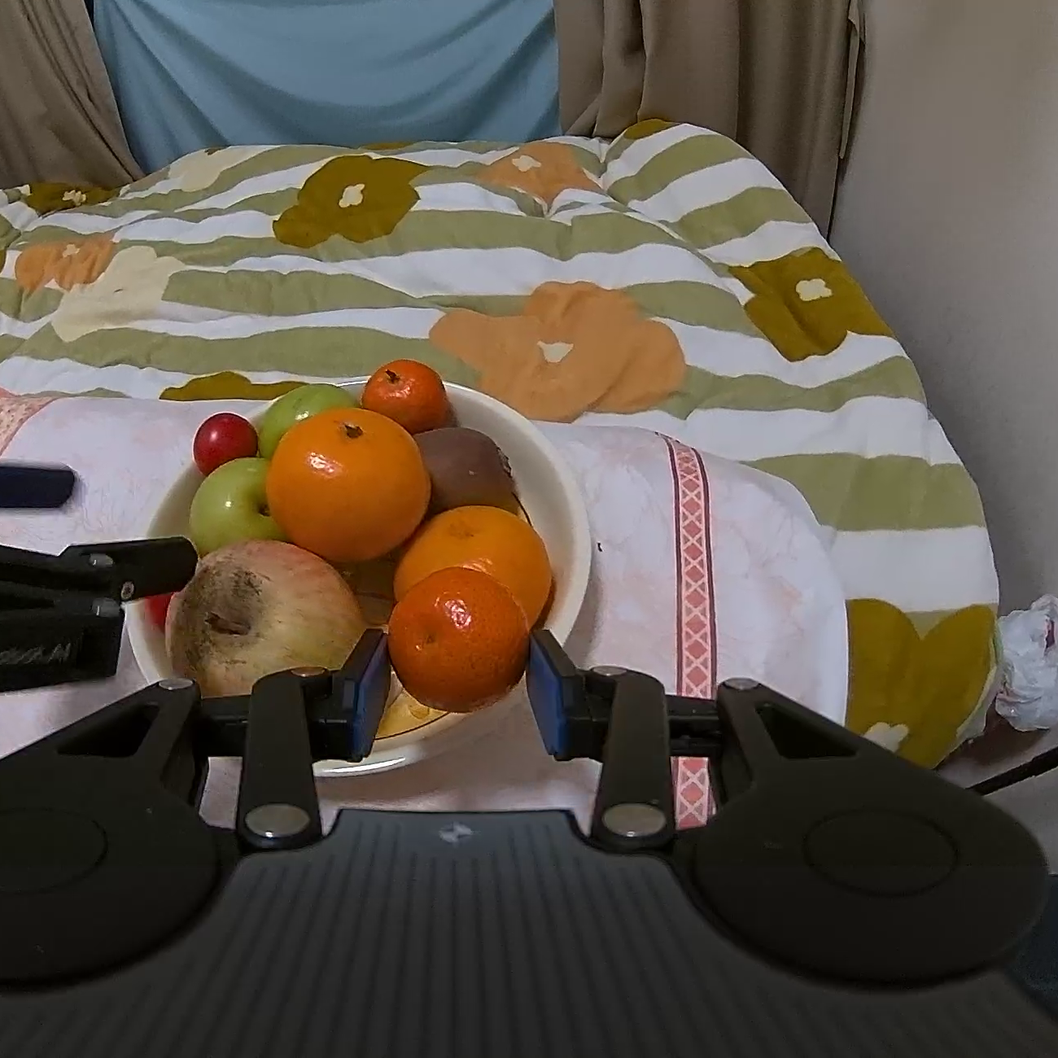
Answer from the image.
The medium orange at pixel [460, 637] measures 3.3 cm across.
Judging by eye, the large blotchy red-yellow apple is 18.8 cm from the camera.
Out of the medium orange at pixel [460, 637] and the big round orange at pixel [347, 487], closest to the camera is the medium orange.
Taking depth into account, the large blotchy red-yellow apple at pixel [261, 608] and the brownish fruit at pixel [469, 472] are 10.7 cm apart.
